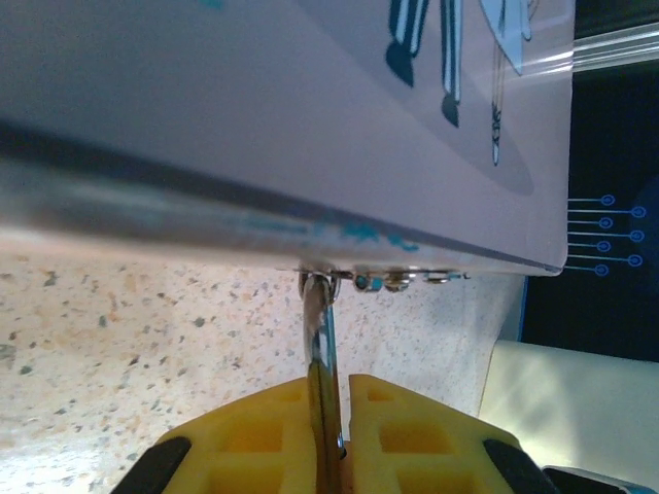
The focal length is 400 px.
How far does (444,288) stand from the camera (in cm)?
31.0

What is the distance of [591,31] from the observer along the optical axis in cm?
65.4

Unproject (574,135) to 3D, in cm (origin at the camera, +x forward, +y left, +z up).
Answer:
(67.2, -41.5, 18.8)

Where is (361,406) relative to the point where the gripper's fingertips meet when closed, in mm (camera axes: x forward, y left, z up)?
(-21, -5, 5)

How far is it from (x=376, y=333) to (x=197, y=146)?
20.6 cm

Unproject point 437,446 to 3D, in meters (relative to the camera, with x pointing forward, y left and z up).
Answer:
(0.063, -0.017, -0.032)

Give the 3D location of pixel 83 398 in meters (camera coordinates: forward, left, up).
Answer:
(0.102, 0.063, -0.039)

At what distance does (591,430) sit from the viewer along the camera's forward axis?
363mm

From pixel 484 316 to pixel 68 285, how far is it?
0.389m

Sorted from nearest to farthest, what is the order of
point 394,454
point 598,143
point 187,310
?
point 394,454
point 187,310
point 598,143

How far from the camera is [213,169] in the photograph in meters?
0.034

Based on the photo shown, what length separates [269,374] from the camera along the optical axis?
0.158m

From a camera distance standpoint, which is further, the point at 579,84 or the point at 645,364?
the point at 579,84

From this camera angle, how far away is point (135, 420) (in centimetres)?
11.4

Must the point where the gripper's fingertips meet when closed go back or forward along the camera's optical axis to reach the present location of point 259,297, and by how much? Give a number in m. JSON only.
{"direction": "forward", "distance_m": 0.058}

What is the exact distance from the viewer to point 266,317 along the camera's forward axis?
154 mm

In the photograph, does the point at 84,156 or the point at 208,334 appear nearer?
the point at 84,156

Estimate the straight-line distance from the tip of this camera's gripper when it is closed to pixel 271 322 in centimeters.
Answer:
6.9

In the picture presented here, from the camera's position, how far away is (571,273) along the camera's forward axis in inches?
24.24

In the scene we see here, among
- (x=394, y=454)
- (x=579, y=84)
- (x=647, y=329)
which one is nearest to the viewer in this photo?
(x=394, y=454)

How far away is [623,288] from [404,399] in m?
0.648

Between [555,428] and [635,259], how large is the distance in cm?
34.0

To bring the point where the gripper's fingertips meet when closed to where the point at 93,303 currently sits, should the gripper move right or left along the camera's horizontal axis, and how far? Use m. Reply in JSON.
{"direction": "left", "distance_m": 0.062}

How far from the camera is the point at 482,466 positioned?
55mm

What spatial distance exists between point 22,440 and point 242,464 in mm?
70

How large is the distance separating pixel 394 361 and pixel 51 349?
0.634ft

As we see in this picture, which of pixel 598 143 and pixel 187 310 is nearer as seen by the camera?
pixel 187 310
